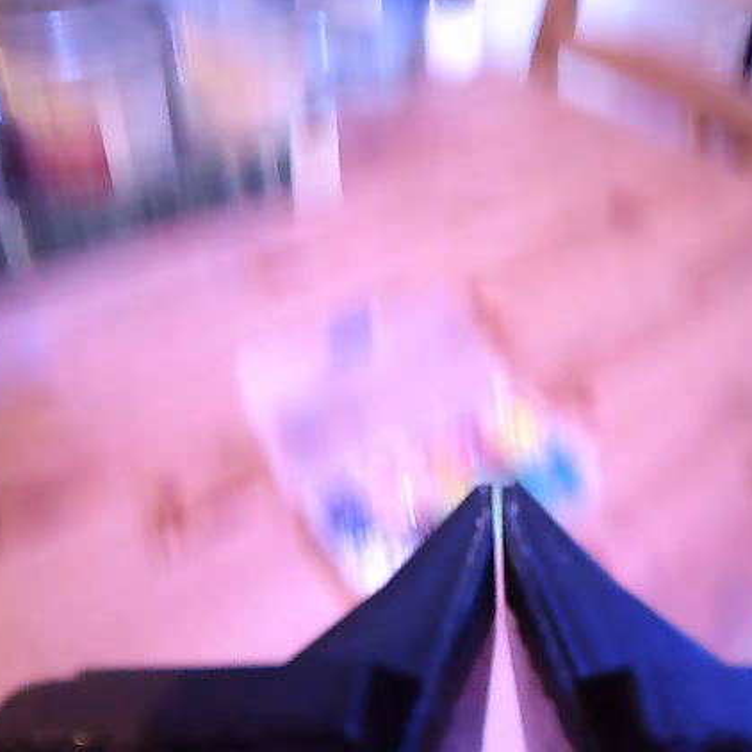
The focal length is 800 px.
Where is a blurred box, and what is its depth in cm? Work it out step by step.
Position in the image: (407, 433)
Edges: (276, 477), (523, 384)
Span in the image = √((523 - 276)² + (477 - 384)²) = 264 px
Actual span ≈ 14.4 cm
Distance = focal length · actual span / span in the image = 800 · 14.4 / 264 = 43.6 cm
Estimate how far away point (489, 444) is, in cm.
40.1
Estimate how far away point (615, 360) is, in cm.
47.8
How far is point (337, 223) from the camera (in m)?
0.570
